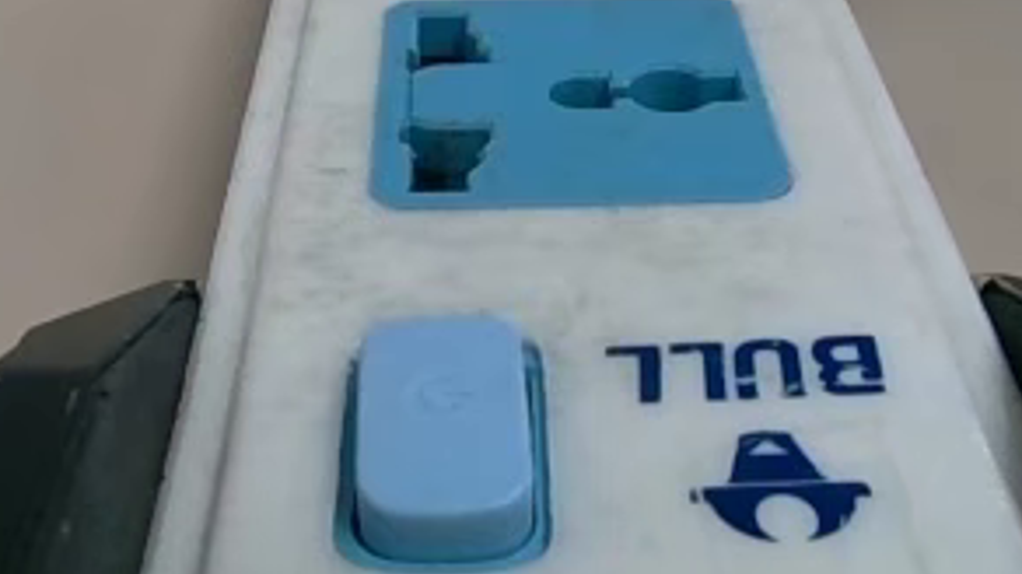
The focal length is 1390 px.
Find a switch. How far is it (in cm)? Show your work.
Position in the image: (446, 488)
Opposite edges: (355, 439), (537, 439)
Size in pixels = 537 - 355 = 182 px
Actual size ≈ 1.1 cm
Depth = focal length × actual size / size in pixels = 1390 × 1.1 / 182 = 8.4 cm
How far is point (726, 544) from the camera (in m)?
0.081
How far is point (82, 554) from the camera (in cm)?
7.2
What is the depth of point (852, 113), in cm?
11.6
